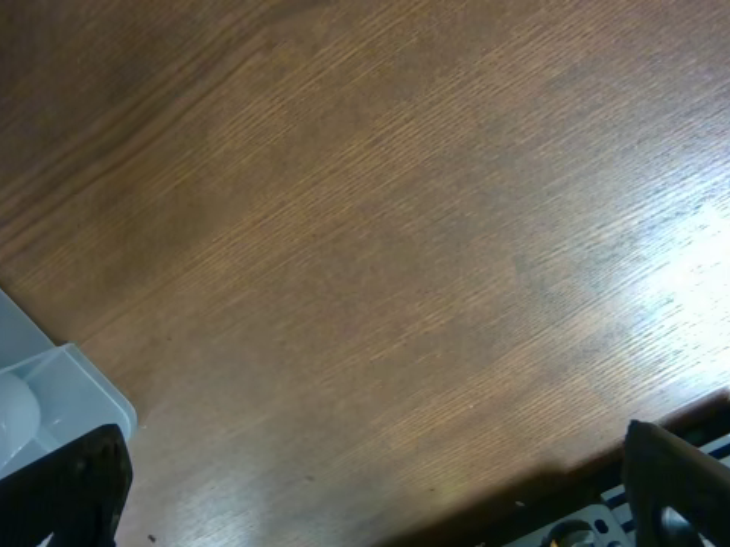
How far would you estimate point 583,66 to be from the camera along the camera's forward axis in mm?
255

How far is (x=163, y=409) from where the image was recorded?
0.33 meters

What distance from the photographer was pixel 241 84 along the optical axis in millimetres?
272

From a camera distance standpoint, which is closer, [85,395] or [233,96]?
[233,96]

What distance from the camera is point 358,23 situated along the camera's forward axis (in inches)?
10.18

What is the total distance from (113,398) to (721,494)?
0.34 m

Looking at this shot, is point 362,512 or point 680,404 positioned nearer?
point 680,404

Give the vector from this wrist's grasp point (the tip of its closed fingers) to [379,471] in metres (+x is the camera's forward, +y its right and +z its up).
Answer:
(0.233, 0.010, -0.097)

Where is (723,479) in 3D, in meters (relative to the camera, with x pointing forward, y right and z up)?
(0.070, 0.051, -0.029)

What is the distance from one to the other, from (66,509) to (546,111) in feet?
0.87

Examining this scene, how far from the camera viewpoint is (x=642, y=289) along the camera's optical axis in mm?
282

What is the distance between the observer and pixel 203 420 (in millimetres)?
329

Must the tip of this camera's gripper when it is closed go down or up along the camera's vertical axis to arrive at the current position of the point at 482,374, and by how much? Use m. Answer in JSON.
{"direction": "down", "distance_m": 0.028}

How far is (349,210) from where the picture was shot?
28.5cm

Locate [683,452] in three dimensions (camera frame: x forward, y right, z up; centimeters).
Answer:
(7.8, 5.1, -2.9)

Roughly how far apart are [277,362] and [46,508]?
242 millimetres

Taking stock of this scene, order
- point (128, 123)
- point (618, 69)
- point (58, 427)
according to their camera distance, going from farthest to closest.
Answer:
point (58, 427) → point (128, 123) → point (618, 69)

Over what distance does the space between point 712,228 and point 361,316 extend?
0.667ft

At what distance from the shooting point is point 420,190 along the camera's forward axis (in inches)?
10.95

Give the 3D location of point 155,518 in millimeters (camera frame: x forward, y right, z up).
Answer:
(354, -151, -177)

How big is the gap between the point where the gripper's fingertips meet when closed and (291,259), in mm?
209

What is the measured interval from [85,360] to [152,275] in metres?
0.08

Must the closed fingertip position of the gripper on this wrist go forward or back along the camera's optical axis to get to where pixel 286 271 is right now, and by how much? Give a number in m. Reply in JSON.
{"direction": "forward", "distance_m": 0.202}

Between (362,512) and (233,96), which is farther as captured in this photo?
(362,512)

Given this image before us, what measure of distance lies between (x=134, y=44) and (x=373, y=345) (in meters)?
0.22

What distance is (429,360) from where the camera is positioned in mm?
305

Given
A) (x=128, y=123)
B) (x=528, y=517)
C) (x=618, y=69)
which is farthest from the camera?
(x=528, y=517)
